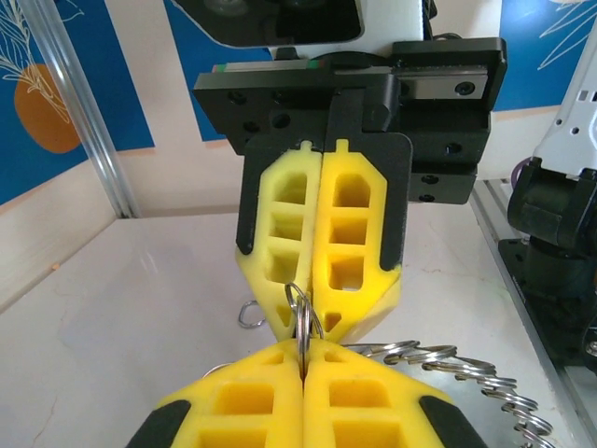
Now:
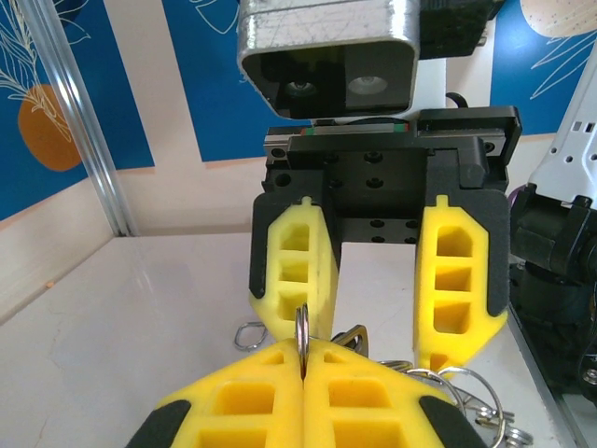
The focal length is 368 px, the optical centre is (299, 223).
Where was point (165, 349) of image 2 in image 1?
[171, 328]
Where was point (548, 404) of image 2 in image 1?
[550, 376]
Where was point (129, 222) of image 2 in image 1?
[131, 204]
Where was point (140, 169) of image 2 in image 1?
[140, 150]
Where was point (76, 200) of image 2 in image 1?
[76, 182]
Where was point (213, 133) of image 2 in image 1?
hidden
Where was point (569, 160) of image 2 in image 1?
[575, 131]
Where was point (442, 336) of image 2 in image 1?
moved
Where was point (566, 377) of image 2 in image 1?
[569, 350]
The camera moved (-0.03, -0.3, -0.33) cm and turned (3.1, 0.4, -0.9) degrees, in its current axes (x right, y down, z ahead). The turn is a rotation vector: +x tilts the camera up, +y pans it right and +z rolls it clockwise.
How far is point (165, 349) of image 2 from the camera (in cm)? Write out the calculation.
Same point in image 1: (171, 328)
Lens distortion: small
Corrected for the turn = (171, 328) rotated by (-3.1, -0.4, 0.9) degrees = (164, 348)
Shift in x = 164 − 165 = -1 px, too small to triangulate
Estimated depth ≈ 45.6 cm
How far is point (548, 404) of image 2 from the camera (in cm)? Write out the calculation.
Same point in image 1: (550, 376)
Lens distortion: small
Corrected for the turn = (550, 376) rotated by (-3.1, -0.4, 0.9) degrees = (550, 403)
Shift in x = 550 − 548 = 2 px, too small to triangulate
Estimated depth ≈ 32.1 cm
